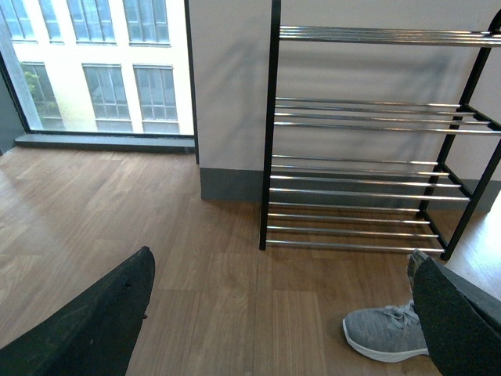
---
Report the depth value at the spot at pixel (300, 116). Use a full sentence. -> Looking through the camera, the spot at pixel (300, 116) is about 30.1 inches away.
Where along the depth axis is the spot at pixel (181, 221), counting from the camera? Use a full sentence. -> The spot at pixel (181, 221) is at a depth of 36.2 inches.
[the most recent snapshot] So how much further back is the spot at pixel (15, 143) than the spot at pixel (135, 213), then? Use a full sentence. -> Subtracting the depth of the spot at pixel (135, 213) from that of the spot at pixel (15, 143) gives 18.0 inches.
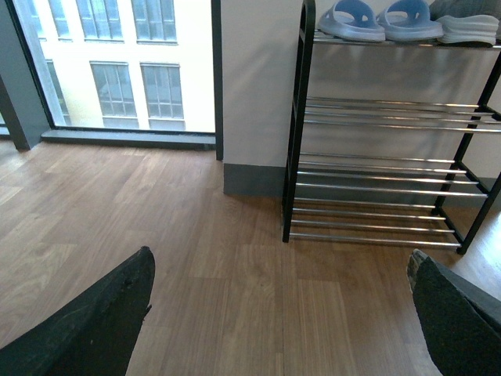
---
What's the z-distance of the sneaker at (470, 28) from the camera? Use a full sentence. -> The sneaker at (470, 28) sits 22.0 inches from the camera.
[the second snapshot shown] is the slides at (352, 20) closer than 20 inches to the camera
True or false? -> False
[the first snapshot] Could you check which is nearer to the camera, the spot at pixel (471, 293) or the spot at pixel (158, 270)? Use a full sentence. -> In the depth comparison of the spot at pixel (471, 293) and the spot at pixel (158, 270), the closer one is the spot at pixel (471, 293).
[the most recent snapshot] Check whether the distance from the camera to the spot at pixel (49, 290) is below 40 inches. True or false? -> True
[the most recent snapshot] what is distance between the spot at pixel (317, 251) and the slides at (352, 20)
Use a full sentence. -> The estimated distance from the slides at (352, 20) to the spot at pixel (317, 251) is 21.3 inches.
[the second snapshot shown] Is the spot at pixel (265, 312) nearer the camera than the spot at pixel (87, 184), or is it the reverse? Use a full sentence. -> Of the spot at pixel (265, 312) and the spot at pixel (87, 184), the camera is closer to the spot at pixel (265, 312).
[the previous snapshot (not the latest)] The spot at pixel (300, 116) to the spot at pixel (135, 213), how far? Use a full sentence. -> The vector from the spot at pixel (300, 116) to the spot at pixel (135, 213) has a length of 22.4 inches.
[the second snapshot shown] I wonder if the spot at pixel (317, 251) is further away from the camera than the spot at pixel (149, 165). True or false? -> False
